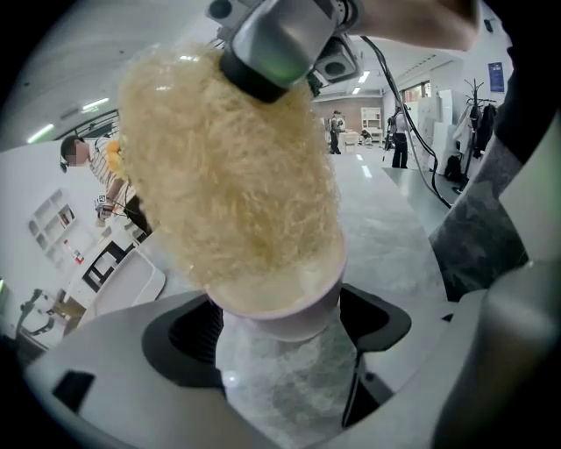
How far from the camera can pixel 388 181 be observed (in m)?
0.27

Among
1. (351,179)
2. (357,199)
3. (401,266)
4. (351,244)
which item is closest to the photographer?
(401,266)

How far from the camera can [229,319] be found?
119 mm

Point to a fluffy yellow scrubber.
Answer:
[228,175]

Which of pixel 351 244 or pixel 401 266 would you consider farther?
pixel 351 244

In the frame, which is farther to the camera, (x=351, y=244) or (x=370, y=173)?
(x=370, y=173)

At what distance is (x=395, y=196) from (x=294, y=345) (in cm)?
30.6

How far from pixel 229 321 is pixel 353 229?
0.20 metres

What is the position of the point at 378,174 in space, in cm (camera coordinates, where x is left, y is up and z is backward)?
(-27.8, 14.0, -31.9)

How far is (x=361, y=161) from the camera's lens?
42.4 centimetres

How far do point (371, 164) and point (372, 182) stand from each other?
0.17 meters

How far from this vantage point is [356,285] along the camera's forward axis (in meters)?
0.12

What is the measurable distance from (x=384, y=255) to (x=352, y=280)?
0.06 meters

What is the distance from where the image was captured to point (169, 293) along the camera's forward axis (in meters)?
0.15

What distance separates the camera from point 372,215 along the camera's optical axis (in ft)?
0.65

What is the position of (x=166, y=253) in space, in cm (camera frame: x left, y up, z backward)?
(26.0, -6.9, -24.1)

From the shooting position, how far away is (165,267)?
203mm

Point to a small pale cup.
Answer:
(293, 308)

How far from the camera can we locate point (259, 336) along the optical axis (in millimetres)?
102
